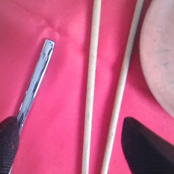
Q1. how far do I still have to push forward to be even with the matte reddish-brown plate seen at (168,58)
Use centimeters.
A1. 4.4cm

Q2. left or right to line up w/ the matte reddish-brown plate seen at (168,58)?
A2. right

